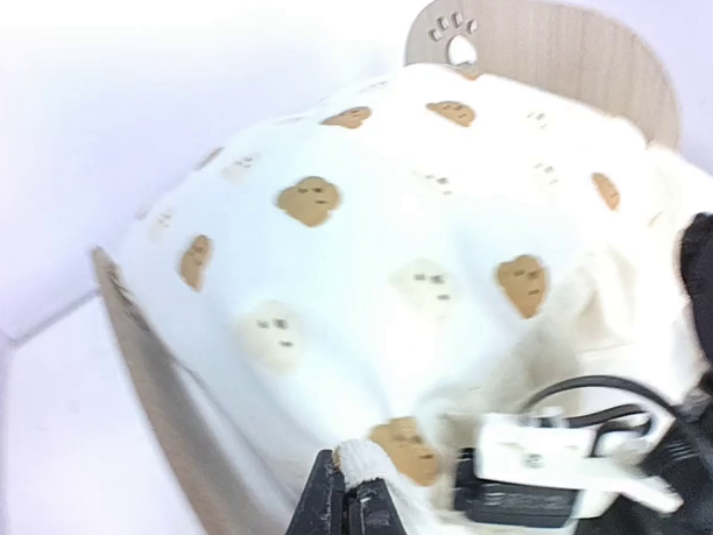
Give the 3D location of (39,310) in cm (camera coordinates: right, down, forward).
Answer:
(-54.2, 7.6, 52.8)

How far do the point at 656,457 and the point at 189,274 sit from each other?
0.895 ft

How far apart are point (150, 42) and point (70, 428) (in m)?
0.508

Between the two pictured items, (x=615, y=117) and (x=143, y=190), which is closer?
(x=615, y=117)

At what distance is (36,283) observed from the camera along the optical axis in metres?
0.506

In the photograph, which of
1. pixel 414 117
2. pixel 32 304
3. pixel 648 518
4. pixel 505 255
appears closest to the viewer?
pixel 648 518

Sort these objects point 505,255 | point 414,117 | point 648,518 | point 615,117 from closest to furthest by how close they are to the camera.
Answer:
point 648,518 < point 505,255 < point 414,117 < point 615,117

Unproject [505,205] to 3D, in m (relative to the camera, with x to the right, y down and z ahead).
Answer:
(0.095, -0.039, 0.241)

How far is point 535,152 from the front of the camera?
26.3 cm

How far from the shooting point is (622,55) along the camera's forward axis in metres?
0.291

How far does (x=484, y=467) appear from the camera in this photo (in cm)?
13.2

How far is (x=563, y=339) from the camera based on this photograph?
0.225 m

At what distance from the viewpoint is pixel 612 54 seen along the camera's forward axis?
299mm

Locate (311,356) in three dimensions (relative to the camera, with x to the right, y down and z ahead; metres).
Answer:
(-0.021, 0.042, 0.188)

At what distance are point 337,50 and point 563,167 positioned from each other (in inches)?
18.55

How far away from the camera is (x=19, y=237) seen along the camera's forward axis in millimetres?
453

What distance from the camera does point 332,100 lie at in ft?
1.078

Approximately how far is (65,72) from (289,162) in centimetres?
40.1

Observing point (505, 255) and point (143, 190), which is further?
point (143, 190)

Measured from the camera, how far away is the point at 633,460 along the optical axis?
0.117 m

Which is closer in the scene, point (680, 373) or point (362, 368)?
point (362, 368)

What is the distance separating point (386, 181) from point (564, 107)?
0.682 feet

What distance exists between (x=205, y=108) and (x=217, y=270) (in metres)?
0.406
